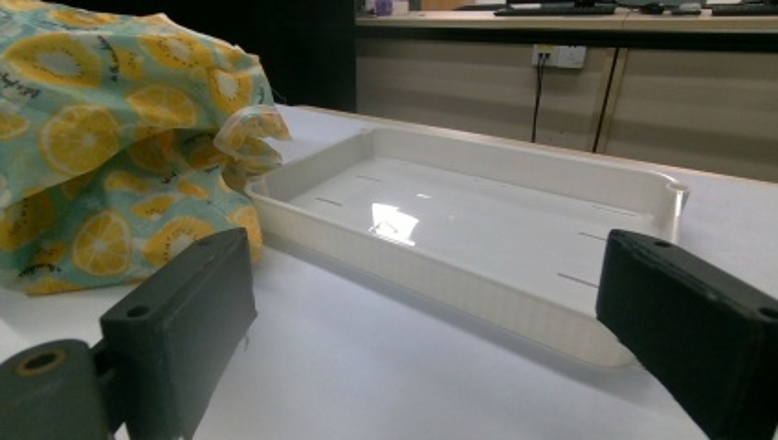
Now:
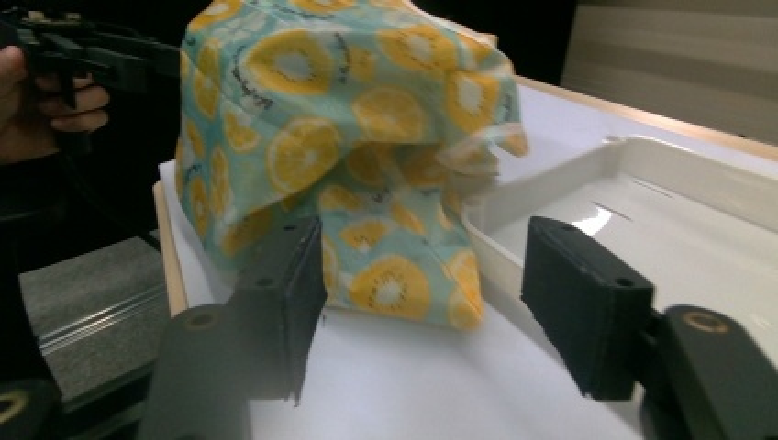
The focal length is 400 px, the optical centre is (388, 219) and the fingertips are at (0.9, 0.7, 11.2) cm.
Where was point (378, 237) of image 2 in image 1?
[167, 206]
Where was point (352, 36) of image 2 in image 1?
[115, 39]
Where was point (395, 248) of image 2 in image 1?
[183, 211]
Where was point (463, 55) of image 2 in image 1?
[218, 57]
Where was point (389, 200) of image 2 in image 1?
[177, 181]
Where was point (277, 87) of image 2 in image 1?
[43, 80]
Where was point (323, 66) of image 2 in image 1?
[92, 66]
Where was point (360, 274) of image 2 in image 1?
[153, 237]
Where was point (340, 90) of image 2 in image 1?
[112, 86]
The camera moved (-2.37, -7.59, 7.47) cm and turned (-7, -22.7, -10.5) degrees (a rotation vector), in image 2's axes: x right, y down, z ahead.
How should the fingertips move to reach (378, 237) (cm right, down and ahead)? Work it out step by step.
In image 1: (167, 206)
Lens distortion: small
Without the rotation = (167, 206) rotated by (7, 22.7, 10.5) degrees = (351, 138)
Disparity in y = 138 - 237 = -99 px
Pixels from centre = 138 - 219 = -81 px
Depth = (focal length · move down - pixels from centre · move ahead) / disparity = (400 · (-7.59) - (-81) · 7.47) / (-99) = (-3036 - (-605.07)) / (-99) = -2430.93 / (-99) = 24.6 cm
Right of the camera = (x - centre x) · depth / focal length = (378 - 388) · 24.6 / 400 = -0.6 cm
Down from the camera = (y - centre y) · depth / focal length = (237 - 219) · 24.6 / 400 = 1.1 cm
From the fingertips = (right, down, depth) - fingertips = (-0.6, 1.1, 24.6) - (0.9, 0.7, 11.2) = (-1.5, 0.4, 13.4) cm
Would the fingertips close on that exact spot? no
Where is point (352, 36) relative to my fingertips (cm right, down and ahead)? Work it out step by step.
In image 1: (115, 39)
Lens distortion: small
Without the rotation = (115, 39) rotated by (7, 22.7, 10.5) degrees = (331, -21)
Disparity in y = -21 - 36 = -57 px
Pixels from centre = -21 - 219 = -240 px
Depth = (focal length · move down - pixels from centre · move ahead) / disparity = (400 · (-7.59) - (-240) · 7.47) / (-57) = (-3036 - (-1792.8)) / (-57) = -1243.2 / (-57) = 21.8 cm
Right of the camera = (x - centre x) · depth / focal length = (352 - 388) · 21.8 / 400 = -2.0 cm
Down from the camera = (y - centre y) · depth / focal length = (36 - 219) · 21.8 / 400 = -10.0 cm
From the fingertips = (right, down, depth) - fingertips = (-2.0, -10.0, 21.8) - (0.9, 0.7, 11.2) = (-2.9, -10.7, 10.6) cm
Would the fingertips close on that exact spot? no
